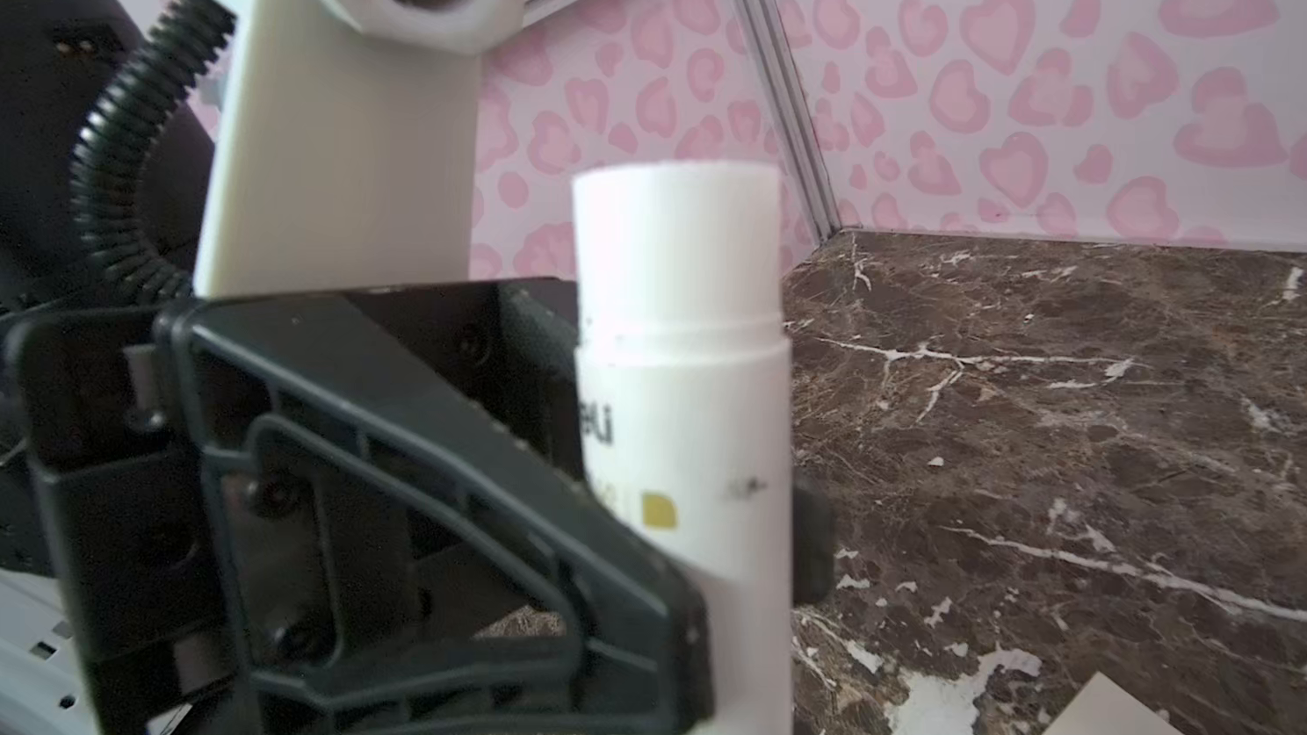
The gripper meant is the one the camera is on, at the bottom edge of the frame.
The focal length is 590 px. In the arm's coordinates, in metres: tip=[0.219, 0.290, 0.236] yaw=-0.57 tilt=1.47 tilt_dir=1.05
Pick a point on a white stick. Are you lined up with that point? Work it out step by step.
White stick: at (684, 378)
Spot straight below the gripper: (687, 715)
Gap right in the image ≈ 0.025 m
Gap up in the image ≈ 0.000 m
Image right, in the arm's axes = (cos(yaw), sin(yaw)) = (cos(-0.57), sin(-0.57)) = (0.842, -0.540)
Image up, in the arm's axes = (-sin(yaw), cos(yaw)) = (0.540, 0.842)
Move = gap right × image right + gap up × image up = 0.025 × (0.842, -0.540) + 0.000 × (0.540, 0.842) = (0.021, -0.014) m
New position = tip + move = (0.219, 0.290) + (0.021, -0.014) = (0.240, 0.276) m
Length of the move = √(0.021² + (-0.014)²) = 0.025 m
Lined up (within 0.02 m)? 0.025 ≥ 0.02, so no
